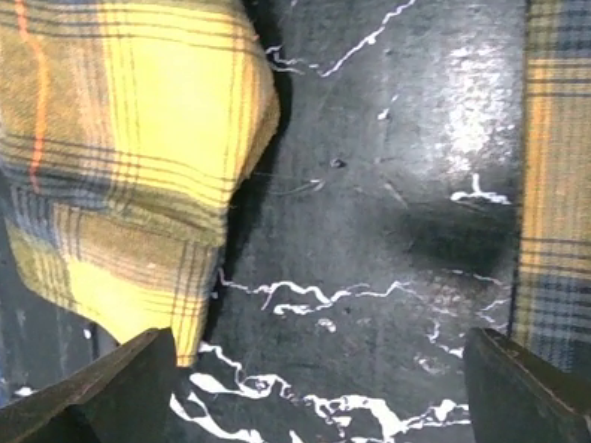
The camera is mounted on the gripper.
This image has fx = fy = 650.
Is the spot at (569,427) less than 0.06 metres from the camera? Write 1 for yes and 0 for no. 0
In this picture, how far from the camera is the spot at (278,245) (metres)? The depth is 0.216 metres.
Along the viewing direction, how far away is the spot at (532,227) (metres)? Its depth is about 0.169 metres.
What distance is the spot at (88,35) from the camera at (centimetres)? Estimated at 19.1 centimetres.
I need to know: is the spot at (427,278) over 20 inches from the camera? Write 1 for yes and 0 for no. 0
